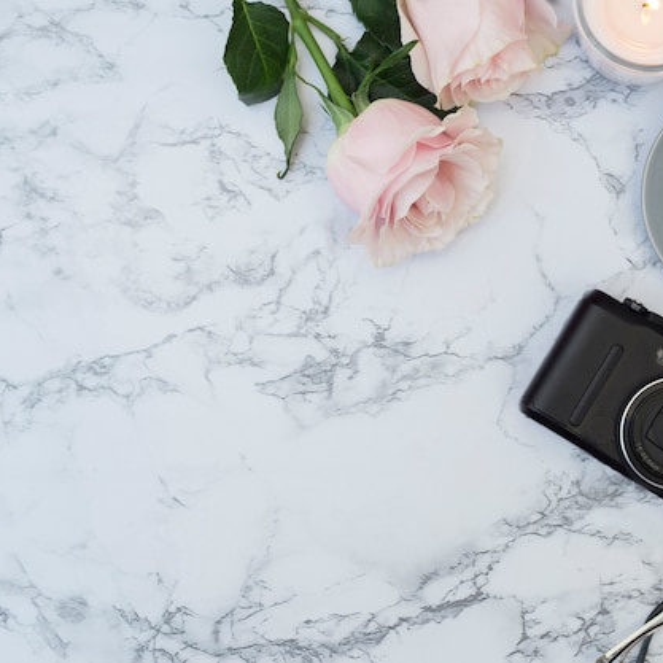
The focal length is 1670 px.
As the crow flies, the pink rose at pixel [412, 177] to the green leaf at pixel [288, 113] is 84 mm.
The spot at pixel [161, 21] and the black compact camera at pixel [655, 404] sit about 294 mm from each other.
The direct distance between the spot at pixel [412, 132] and the spot at pixel [69, 191] works out to 186 mm.
In camera coordinates, the pink rose at pixel [412, 177] has a depth of 712 mm.
The distance from the camera to the green leaf at pixel [288, 113] is 765 mm.
